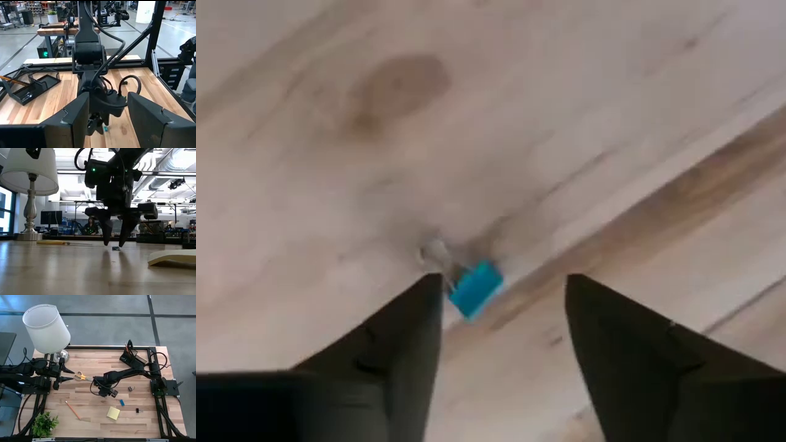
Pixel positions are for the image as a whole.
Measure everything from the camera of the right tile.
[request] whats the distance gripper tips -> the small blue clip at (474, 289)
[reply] About 1.0cm.
